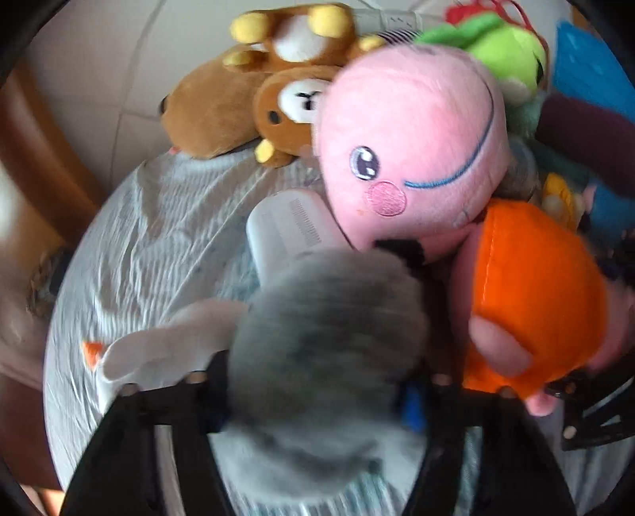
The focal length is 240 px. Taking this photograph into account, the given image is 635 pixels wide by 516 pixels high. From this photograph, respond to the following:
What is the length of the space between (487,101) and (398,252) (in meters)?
0.091

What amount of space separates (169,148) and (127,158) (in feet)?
0.376

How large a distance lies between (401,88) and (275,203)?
13.5 centimetres

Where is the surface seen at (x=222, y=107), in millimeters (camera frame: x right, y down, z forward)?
(-104, -178, 212)

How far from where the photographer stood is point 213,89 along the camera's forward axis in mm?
197

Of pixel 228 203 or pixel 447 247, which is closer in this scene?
pixel 447 247

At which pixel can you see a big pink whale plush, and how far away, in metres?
[413, 139], 0.086 metres

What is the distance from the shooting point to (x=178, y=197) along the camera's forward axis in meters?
0.264

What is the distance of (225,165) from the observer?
0.895 ft

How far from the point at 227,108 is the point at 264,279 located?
202mm

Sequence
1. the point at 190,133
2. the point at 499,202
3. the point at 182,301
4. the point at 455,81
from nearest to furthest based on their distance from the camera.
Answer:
the point at 455,81, the point at 499,202, the point at 182,301, the point at 190,133

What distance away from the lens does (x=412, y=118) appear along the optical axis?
0.082 m

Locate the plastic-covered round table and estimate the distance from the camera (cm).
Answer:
(159, 246), 22.4 cm

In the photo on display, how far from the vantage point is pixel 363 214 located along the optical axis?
12.3 centimetres

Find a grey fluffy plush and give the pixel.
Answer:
(326,341)

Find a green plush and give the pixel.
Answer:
(508, 56)

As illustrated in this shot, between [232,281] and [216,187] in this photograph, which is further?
[216,187]

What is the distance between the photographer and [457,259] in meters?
0.114

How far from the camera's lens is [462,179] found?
8.8cm

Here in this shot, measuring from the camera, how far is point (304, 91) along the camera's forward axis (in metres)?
0.154

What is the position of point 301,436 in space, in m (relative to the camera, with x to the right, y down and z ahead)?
(-0.006, 0.057, 0.069)
